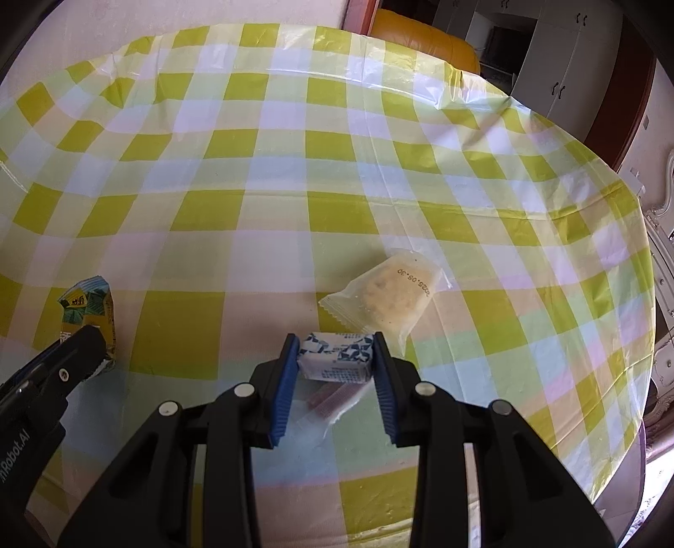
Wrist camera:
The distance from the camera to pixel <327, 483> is 9.5 centimetres.
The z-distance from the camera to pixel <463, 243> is 22.3 centimetres.
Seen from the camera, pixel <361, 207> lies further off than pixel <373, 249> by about 3.0 centimetres.
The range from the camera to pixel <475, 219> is 25.0 centimetres.
